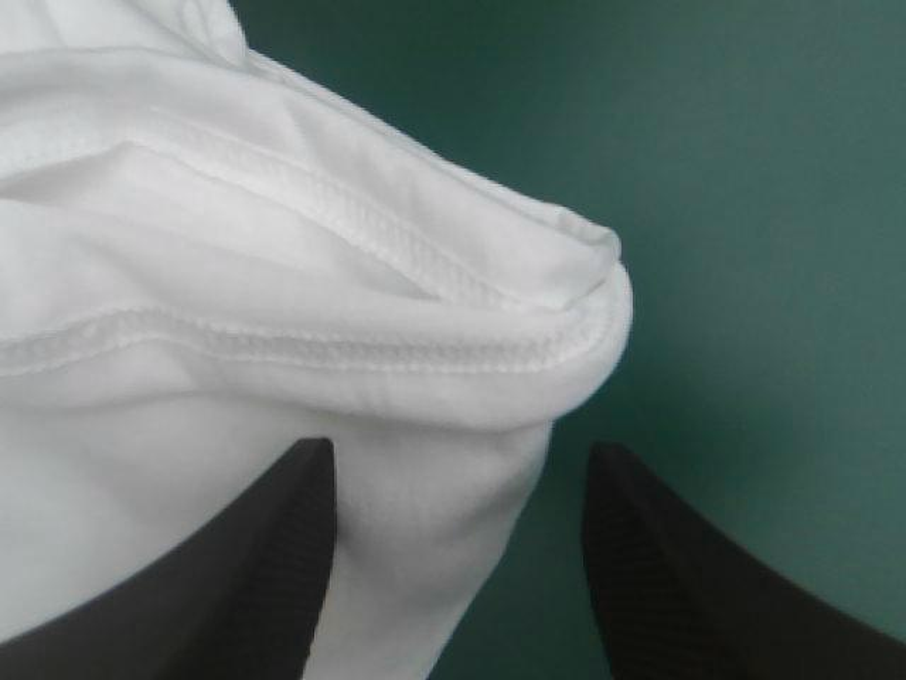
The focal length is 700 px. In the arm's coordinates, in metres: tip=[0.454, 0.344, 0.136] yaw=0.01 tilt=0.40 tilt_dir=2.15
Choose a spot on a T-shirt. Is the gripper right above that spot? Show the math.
T-shirt: at (254, 284)
Spot straight below the gripper: (464, 483)
Gap right in the image ≈ -0.038 m
Gap up in the image ≈ 0.035 m
Image right, in the arm's axes = (cos(yaw), sin(yaw)) = (cos(0.01), sin(0.01)) = (1.000, 0.010)
Image up, in the arm's axes = (-sin(yaw), cos(yaw)) = (-0.010, 1.000)
Move = gap right × image right + gap up × image up = -0.038 × (1.000, 0.010) + 0.035 × (-0.010, 1.000) = (-0.038, 0.035) m
New position = tip + move = (0.454, 0.344) + (-0.038, 0.035) = (0.416, 0.379) m
Length of the move = √((-0.038)² + 0.035²) = 0.052 m
Lined up (within 0.02 m)? 0.052 ≥ 0.02, so no
